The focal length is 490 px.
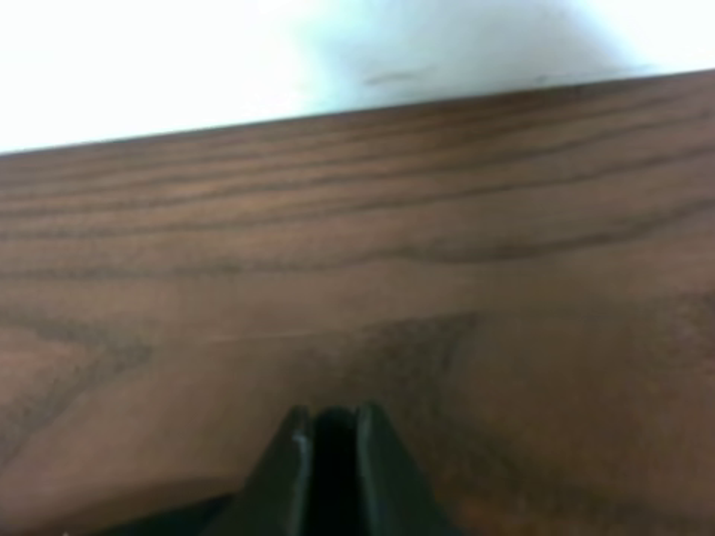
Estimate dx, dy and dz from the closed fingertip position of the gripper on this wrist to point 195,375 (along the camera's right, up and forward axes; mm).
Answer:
(-33, 9, 15)

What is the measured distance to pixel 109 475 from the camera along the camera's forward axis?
0.333ft

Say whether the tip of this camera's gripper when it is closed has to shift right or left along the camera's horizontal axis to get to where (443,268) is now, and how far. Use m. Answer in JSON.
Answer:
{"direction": "right", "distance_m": 0.025}

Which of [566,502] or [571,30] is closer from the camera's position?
[566,502]

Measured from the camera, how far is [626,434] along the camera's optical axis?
0.330 feet

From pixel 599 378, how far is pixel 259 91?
110mm

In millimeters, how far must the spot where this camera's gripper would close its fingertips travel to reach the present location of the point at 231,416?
26

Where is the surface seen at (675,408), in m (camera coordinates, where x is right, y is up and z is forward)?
(0.066, -0.029, 0.103)

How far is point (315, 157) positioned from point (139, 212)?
0.167ft

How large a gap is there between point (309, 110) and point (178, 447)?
95mm

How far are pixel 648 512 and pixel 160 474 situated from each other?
3.86 inches

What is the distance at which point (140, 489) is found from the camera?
100mm

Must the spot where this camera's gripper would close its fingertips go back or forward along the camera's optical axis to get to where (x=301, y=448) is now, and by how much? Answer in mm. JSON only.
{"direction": "back", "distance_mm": 21}

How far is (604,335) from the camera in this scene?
0.110 meters

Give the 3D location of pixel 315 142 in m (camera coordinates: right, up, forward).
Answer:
(-0.012, 0.036, 0.137)

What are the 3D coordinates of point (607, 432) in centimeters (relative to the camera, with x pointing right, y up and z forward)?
(5.1, -3.4, 10.1)

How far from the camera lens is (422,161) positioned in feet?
0.434

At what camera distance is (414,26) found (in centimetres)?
11.9

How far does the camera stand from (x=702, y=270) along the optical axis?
0.115m

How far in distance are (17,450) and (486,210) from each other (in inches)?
4.90

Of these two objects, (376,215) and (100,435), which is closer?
(100,435)

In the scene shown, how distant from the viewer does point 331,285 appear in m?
0.118

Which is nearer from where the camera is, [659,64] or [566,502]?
[566,502]

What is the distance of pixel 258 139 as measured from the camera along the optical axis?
0.139m

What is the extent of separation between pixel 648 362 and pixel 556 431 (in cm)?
2.6
